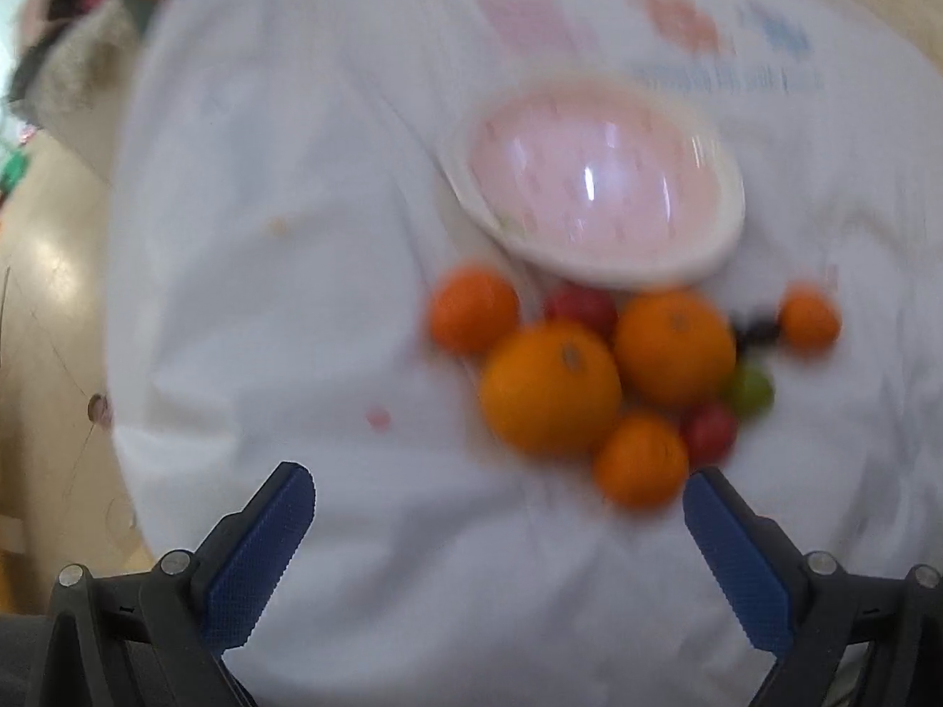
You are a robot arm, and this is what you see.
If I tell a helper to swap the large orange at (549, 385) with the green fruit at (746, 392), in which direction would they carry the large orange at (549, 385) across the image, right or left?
Right.

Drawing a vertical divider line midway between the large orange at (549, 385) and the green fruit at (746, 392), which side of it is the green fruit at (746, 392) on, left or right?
Right.

